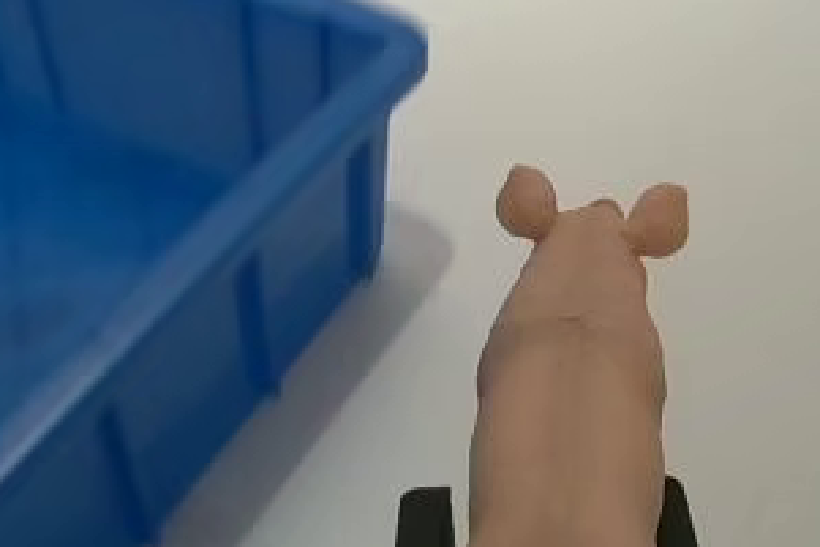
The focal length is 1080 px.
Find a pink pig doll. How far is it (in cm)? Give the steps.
Pixel: (568, 439)
Edges: (471, 449), (664, 459)
Size in pixels = √((664 - 471)² + (459 - 449)²) = 193 px
Actual size ≈ 2.8 cm
Depth = focal length × actual size / size in pixels = 1080 × 2.8 / 193 = 15.7 cm
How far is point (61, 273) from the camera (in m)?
0.289
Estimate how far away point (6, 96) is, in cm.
33.4
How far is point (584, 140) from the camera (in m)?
0.363
